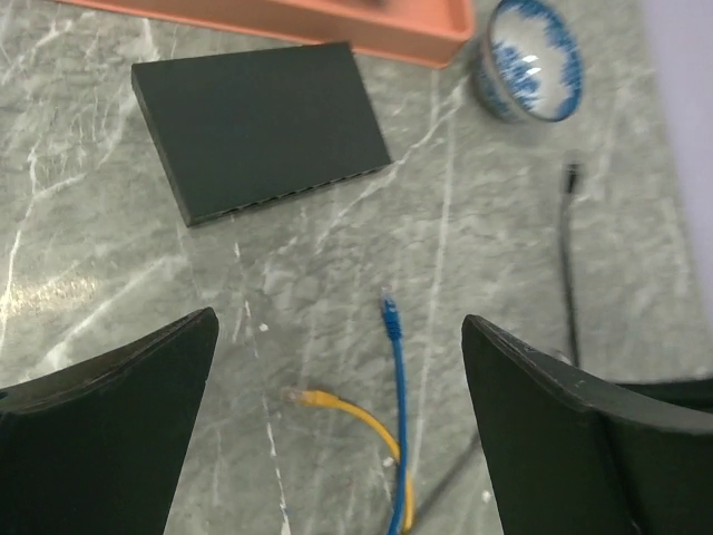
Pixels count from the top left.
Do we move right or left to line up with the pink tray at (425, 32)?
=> right
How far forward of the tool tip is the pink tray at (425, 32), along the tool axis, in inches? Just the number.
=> 11.6
